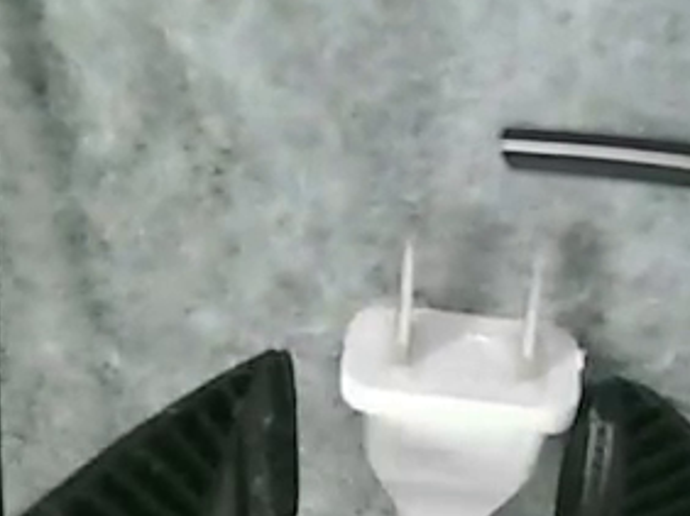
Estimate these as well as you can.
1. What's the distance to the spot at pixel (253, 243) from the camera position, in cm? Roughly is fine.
Close to 12 cm.
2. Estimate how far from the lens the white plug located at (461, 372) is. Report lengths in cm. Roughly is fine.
11 cm or so.
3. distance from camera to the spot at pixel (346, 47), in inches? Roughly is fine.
Close to 4 in.
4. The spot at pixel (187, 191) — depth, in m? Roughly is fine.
Close to 0.12 m.
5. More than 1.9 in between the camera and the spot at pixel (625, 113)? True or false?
True
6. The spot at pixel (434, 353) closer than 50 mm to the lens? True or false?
False
